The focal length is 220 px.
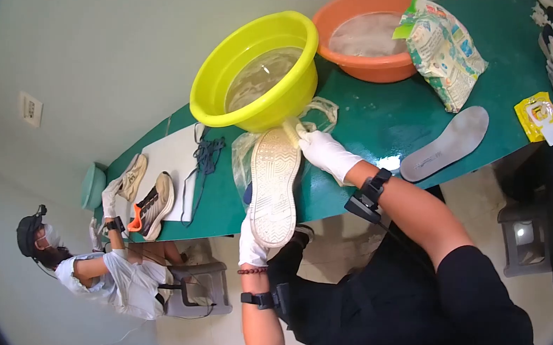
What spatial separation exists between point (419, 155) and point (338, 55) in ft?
0.878

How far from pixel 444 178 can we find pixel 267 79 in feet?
1.753

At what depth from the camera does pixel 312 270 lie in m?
1.038

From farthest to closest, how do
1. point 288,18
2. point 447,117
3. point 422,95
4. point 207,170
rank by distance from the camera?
point 207,170 > point 288,18 > point 422,95 > point 447,117

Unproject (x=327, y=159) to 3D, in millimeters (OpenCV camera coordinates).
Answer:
(93, -23, 392)

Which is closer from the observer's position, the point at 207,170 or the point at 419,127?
the point at 419,127

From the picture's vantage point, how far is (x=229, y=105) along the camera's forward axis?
0.629m

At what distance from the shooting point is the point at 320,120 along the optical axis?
0.517 metres

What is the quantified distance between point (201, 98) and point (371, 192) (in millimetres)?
519

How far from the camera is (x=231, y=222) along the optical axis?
57.6 cm

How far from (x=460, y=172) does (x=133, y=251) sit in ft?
4.762

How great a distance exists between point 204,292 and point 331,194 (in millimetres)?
1478

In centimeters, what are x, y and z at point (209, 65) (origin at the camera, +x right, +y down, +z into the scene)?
(-20.7, -32.4, 58.1)

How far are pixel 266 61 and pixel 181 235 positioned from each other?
24.79 inches

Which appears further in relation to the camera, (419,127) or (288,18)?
(288,18)

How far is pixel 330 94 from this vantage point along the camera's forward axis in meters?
0.526

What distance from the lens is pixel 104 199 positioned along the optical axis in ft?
2.353

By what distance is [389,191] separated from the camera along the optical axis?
0.306 m

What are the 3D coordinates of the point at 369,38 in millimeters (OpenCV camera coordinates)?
(251, -357, 457)

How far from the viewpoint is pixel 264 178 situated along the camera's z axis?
442 mm

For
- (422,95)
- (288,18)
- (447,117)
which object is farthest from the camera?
(288,18)

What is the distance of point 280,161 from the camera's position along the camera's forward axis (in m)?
0.462
